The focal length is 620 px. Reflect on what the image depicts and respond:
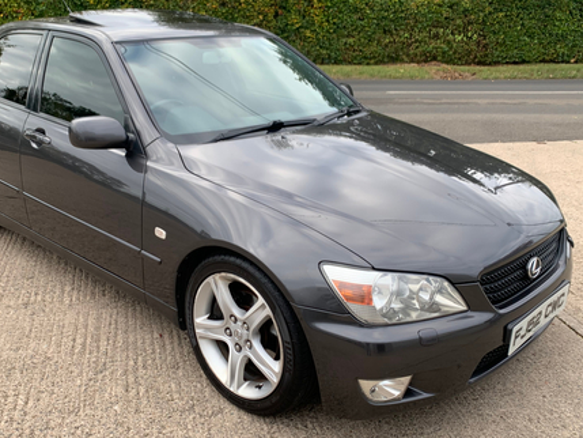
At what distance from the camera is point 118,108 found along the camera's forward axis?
3.18m

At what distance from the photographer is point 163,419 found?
8.72ft

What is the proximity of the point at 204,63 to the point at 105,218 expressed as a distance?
3.55 ft

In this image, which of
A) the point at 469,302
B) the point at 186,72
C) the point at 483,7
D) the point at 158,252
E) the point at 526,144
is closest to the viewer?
the point at 469,302

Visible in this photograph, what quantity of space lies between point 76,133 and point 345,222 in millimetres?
1357

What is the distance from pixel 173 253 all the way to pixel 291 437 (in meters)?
0.94

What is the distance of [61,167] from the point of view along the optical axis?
3.36 m

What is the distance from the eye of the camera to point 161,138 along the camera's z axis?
9.88 ft

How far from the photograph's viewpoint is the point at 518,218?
2.83 m

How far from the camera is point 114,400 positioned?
109 inches

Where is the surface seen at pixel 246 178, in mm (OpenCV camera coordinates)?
(-199, -177, 2750)

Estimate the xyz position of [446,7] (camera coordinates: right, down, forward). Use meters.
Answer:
(5.12, -7.02, 21.09)

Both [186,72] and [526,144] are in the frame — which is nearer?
[186,72]

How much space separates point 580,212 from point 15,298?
4488 mm

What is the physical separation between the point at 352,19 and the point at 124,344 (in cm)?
1861

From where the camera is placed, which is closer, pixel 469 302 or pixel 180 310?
pixel 469 302

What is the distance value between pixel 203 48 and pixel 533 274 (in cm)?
220

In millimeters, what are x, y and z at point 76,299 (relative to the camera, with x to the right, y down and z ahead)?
(-1288, 485, 3664)

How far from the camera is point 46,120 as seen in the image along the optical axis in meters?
3.55

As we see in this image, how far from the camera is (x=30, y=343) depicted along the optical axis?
10.4 ft

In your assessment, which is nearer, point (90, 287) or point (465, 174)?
point (465, 174)

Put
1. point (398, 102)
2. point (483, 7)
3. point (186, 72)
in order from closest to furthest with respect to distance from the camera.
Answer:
point (186, 72)
point (398, 102)
point (483, 7)

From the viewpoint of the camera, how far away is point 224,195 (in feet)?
8.74
